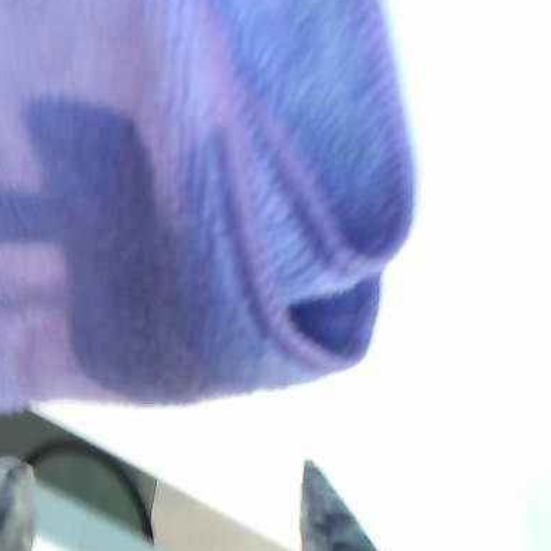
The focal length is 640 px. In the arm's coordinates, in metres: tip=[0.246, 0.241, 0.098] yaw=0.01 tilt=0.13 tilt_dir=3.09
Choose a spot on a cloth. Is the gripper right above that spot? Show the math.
Cloth: at (91, 157)
Going straight down, the gripper lands at: (206, 334)
Gap right in the picture ≈ -0.023 m
Gap up in the picture ≈ 0.029 m
Picture right, in the arm's axes = (cos(yaw), sin(yaw)) = (cos(0.01), sin(0.01)) = (1.000, 0.010)
Picture up, in the arm's axes = (-sin(yaw), cos(yaw)) = (-0.010, 1.000)
Move = gap right * picture right + gap up * picture up = -0.023 * (1.000, 0.010) + 0.029 * (-0.010, 1.000) = (-0.023, 0.029) m
Goal = tip + move = (0.246, 0.241) + (-0.023, 0.029) = (0.223, 0.270) m
Distance to move = sqrt((-0.023)^2 + 0.029^2) = 0.037 m
Lined up (within 0.02 m)? 0.037 >= 0.02, so no
